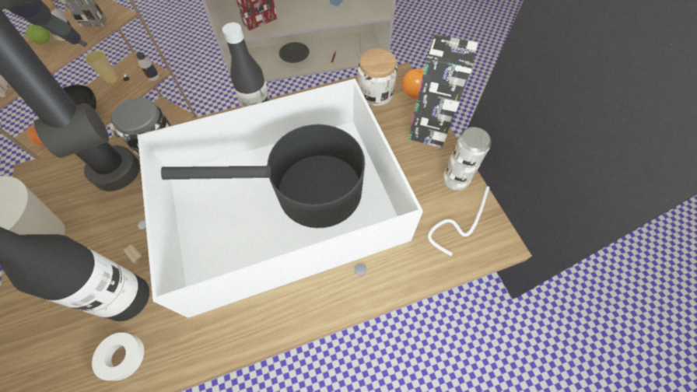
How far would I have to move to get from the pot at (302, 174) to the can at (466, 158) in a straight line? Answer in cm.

approx. 31.1 cm

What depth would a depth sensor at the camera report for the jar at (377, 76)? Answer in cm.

approx. 73.3 cm

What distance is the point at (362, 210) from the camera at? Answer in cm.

approx. 67.9 cm

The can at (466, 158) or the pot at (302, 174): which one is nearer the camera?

the can

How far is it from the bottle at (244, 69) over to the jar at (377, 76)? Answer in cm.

approx. 26.4 cm

